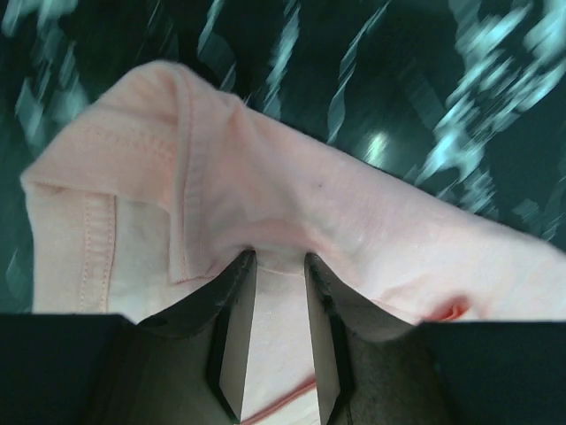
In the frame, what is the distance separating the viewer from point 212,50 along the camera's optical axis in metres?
0.12

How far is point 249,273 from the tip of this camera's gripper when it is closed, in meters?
0.03

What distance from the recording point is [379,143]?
0.485ft

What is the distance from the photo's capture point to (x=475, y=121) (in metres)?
0.15

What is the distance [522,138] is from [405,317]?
10.7 cm

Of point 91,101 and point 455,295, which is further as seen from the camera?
point 455,295

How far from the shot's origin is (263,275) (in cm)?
15.8

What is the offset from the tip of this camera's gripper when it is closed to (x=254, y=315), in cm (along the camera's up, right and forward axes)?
(-3.0, -1.3, 2.0)

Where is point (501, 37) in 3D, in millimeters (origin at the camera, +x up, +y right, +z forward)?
(74, 91, 142)

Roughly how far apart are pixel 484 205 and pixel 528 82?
0.06 m

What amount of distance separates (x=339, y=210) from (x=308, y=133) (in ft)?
0.12

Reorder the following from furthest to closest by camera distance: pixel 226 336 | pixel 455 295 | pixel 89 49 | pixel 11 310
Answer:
pixel 455 295 > pixel 11 310 > pixel 89 49 > pixel 226 336

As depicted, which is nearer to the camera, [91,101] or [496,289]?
[91,101]

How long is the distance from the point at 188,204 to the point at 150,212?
18 mm

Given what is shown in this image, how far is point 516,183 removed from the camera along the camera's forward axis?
6.98 inches

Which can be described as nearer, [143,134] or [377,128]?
[143,134]

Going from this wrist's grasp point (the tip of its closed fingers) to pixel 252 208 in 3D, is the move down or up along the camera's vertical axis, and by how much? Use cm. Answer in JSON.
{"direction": "up", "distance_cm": 2.2}

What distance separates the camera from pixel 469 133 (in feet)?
0.52

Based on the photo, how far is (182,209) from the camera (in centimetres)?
12.7

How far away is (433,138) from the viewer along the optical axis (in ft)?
0.50

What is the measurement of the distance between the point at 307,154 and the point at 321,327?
75mm

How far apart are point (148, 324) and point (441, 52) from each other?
0.14 m

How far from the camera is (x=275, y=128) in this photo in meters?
0.13

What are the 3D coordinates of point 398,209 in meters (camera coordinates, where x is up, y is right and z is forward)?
(0.003, 0.052, 0.157)

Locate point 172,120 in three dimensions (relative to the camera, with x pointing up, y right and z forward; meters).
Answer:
(0.034, -0.040, 0.122)

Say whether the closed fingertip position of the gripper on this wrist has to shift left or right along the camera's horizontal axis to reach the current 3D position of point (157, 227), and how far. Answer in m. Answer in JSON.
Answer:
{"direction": "left", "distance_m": 0.048}

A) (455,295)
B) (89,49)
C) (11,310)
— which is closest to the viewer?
(89,49)
